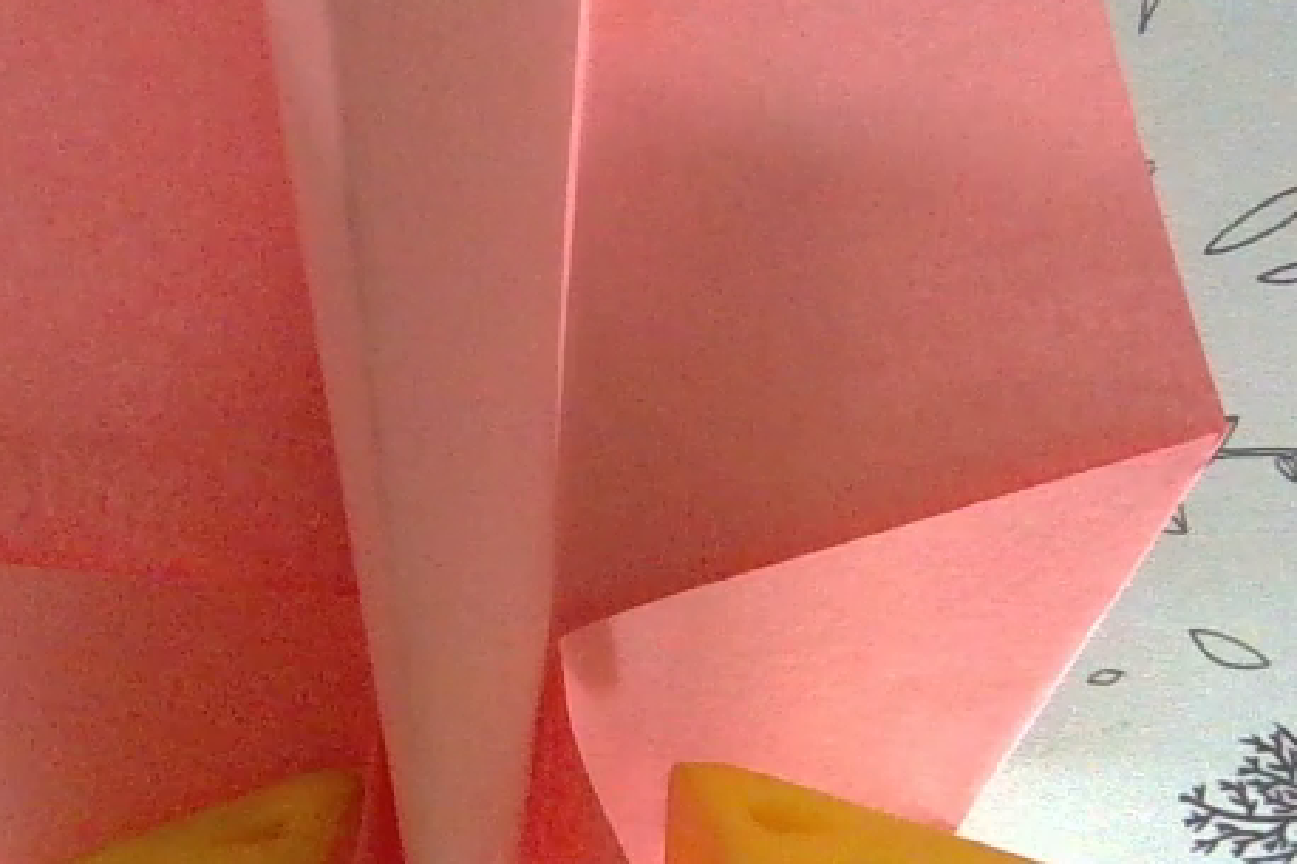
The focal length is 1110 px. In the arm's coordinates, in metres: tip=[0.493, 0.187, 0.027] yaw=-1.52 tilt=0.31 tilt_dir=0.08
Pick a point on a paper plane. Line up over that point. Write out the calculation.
Paper plane: at (440, 230)
Where the gripper would land: (520, 820)
Offset right in the image ≈ -0.005 m
Offset up in the image ≈ 0.048 m
Image right, in the arm's axes = (cos(yaw), sin(yaw)) = (cos(-1.52), sin(-1.52)) = (0.051, -0.999)
Image up, in the arm's axes = (-sin(yaw), cos(yaw)) = (0.999, 0.051)
Move = offset right × image right + offset up × image up = -0.005 × (0.051, -0.999) + 0.048 × (0.999, 0.051) = (0.048, 0.007) m
Target = tip + move = (0.493, 0.187) + (0.048, 0.007) = (0.541, 0.194) m
Distance to move = √(0.048² + 0.007²) = 0.049 m
Lined up before moving (within 0.02 m)? 0.049 ≥ 0.02, so no
